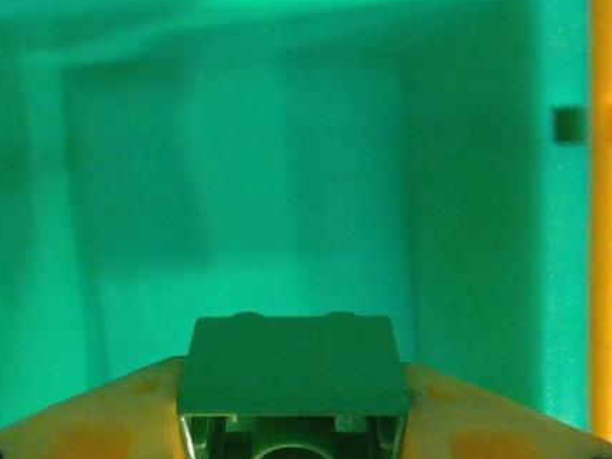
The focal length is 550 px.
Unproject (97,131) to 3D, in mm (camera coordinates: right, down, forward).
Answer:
(-61, -29, 157)

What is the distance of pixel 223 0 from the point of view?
8.8 cm

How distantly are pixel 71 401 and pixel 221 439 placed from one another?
0.02 meters

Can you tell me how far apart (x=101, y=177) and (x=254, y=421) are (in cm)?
11.0

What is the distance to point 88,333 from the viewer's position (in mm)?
161

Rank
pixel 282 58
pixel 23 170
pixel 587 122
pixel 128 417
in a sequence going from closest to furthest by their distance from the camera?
pixel 128 417 → pixel 587 122 → pixel 23 170 → pixel 282 58

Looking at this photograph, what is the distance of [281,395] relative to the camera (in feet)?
0.24

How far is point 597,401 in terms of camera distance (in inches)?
4.18

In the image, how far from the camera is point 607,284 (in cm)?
10.2

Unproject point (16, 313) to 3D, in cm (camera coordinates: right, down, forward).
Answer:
(-5.9, 1.7, 11.1)

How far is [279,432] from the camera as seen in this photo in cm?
7.6

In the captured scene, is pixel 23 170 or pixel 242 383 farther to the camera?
pixel 23 170

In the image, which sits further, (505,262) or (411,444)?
(505,262)

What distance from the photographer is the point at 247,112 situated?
16.2cm

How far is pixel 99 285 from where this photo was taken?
0.17 m

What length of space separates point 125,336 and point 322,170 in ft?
0.26

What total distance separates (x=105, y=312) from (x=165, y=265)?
0.075ft

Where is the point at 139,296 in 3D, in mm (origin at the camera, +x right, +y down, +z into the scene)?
(-51, 20, 168)

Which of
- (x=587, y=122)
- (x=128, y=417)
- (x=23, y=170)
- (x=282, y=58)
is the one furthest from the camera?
(x=282, y=58)

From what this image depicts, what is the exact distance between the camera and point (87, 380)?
0.505 feet

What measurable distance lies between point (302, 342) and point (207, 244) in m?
0.09

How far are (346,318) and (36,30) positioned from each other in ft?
0.24

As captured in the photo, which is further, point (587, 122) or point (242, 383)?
point (587, 122)
